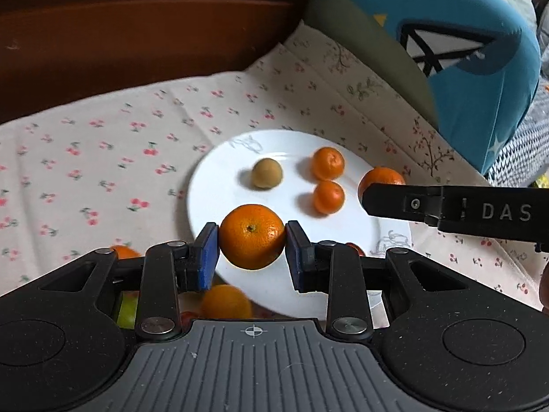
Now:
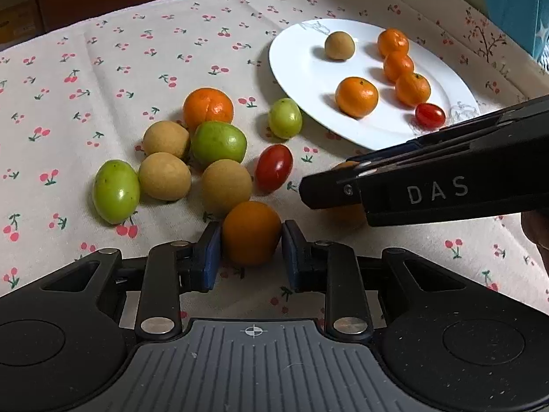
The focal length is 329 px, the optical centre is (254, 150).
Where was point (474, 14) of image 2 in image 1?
[422, 125]
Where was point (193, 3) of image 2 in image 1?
[124, 103]
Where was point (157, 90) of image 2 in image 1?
[77, 228]
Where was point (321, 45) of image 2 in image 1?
[249, 168]
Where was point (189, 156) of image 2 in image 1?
hidden
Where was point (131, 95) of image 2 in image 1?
[53, 233]
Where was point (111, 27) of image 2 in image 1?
[40, 133]
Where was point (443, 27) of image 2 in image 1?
[388, 134]
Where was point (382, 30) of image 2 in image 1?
[319, 144]
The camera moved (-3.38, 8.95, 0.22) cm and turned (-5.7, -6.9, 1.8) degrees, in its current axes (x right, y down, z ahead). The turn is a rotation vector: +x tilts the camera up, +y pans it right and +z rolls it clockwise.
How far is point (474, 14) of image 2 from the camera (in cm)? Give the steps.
Match in image 1: (422, 125)
Lens distortion: too large to triangulate
Depth: about 28.6 cm
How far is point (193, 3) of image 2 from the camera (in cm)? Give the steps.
Match in image 1: (124, 103)
Lens distortion: too large to triangulate
Depth: about 35.6 cm
